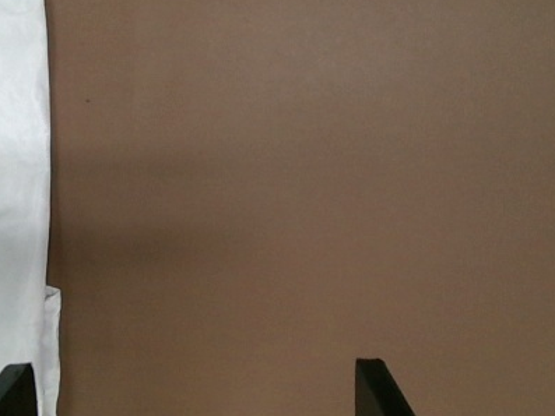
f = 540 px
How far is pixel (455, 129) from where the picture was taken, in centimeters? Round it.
Approximately 62 cm.

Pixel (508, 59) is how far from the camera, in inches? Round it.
It's roughly 24 in from the lens.

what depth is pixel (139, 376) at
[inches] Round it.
Its depth is about 26 in.

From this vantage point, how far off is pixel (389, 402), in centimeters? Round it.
It's roughly 13 cm from the lens.

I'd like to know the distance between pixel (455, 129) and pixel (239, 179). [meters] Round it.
approx 0.25 m

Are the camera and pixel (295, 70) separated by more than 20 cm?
Yes

